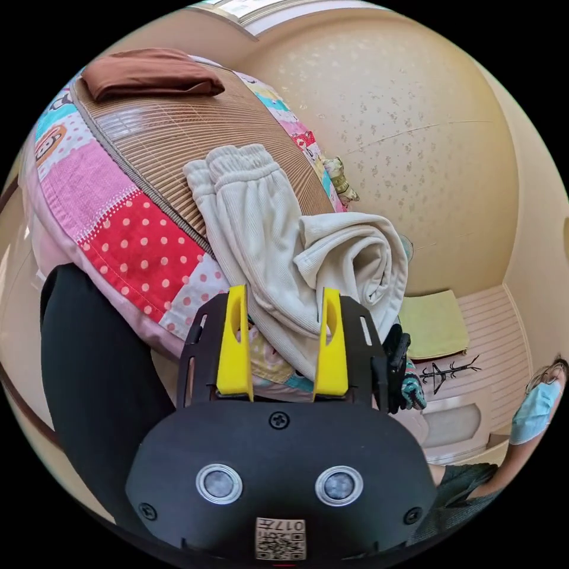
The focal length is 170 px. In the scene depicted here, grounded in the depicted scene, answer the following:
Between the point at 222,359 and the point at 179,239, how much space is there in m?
0.159

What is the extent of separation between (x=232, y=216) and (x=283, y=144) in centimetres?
60.0

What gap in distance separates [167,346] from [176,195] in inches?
7.30

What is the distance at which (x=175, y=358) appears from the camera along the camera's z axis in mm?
176

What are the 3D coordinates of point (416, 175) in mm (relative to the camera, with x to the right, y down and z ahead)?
(1210, -1061, 1039)

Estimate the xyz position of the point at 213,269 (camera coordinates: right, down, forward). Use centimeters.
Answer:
(-9.0, -2.6, 19.5)

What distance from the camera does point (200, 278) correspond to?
0.180m

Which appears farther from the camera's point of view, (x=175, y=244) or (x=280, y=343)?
(x=280, y=343)

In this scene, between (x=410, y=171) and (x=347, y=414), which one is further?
(x=410, y=171)

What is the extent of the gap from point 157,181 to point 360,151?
5.367 feet

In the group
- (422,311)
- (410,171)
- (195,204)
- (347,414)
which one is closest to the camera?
(347,414)

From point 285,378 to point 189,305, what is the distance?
0.214 m

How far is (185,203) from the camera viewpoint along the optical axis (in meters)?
0.175

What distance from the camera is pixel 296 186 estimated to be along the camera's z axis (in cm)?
49.3

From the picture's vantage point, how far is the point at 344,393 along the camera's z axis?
0.060 metres

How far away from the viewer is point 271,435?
42 millimetres

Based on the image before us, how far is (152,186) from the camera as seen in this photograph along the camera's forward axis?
0.458 feet

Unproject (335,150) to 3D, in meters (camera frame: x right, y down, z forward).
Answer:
(0.435, -1.222, 1.129)

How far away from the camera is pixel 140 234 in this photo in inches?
5.05

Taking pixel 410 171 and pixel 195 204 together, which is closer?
pixel 195 204

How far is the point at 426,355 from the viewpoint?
5.153 feet

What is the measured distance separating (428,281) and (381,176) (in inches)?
62.45

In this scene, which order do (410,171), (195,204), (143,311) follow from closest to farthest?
1. (143,311)
2. (195,204)
3. (410,171)
